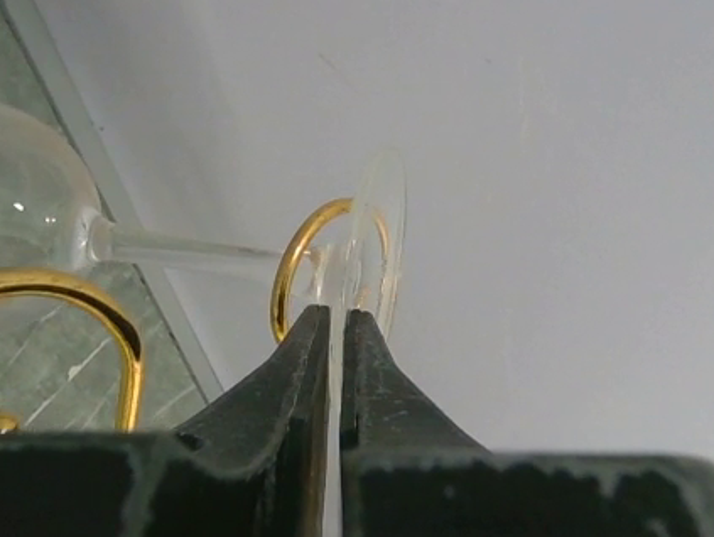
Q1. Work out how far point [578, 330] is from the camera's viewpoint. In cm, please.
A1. 41.1

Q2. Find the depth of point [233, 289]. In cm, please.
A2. 57.4

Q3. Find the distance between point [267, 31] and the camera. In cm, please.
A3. 37.5

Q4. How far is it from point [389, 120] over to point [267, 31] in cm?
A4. 8.7

